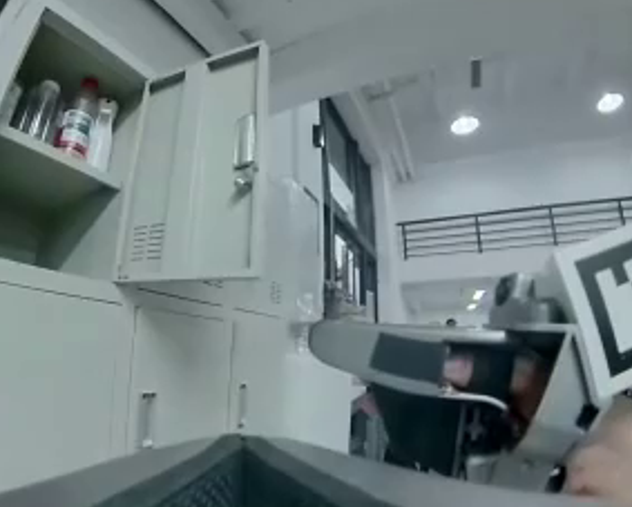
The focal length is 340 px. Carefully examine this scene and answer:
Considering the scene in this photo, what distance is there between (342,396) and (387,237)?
5.068m

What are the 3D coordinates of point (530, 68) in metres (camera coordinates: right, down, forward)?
(3.131, -2.597, 4.322)

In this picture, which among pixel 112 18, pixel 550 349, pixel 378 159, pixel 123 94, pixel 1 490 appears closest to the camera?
pixel 550 349

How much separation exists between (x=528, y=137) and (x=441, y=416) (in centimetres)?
722.4

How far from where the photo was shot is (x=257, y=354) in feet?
2.814

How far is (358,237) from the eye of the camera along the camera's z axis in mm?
4874

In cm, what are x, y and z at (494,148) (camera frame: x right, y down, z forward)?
(347.3, -200.0, 630.5)

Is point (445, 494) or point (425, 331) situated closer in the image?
point (445, 494)

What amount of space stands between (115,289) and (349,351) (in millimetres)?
452

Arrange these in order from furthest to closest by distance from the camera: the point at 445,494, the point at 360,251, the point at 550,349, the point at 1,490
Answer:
the point at 360,251 → the point at 1,490 → the point at 550,349 → the point at 445,494

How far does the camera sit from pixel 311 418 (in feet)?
3.701

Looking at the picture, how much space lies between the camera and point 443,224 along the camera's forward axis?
6.634m

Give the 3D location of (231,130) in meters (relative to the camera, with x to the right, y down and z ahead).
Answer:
(-0.130, -0.200, 0.516)

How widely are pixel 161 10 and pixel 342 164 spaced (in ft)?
12.437

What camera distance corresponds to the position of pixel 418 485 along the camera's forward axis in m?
0.072

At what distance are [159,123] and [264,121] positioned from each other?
8.57 inches

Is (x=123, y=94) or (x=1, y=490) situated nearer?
(x=1, y=490)

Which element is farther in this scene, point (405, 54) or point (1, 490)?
point (405, 54)

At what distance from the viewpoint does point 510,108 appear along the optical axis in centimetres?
521.1

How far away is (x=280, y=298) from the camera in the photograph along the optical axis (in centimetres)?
101.7

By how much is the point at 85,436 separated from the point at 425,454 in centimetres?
46.8

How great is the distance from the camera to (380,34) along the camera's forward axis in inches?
60.88

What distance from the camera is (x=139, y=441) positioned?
1.540 feet
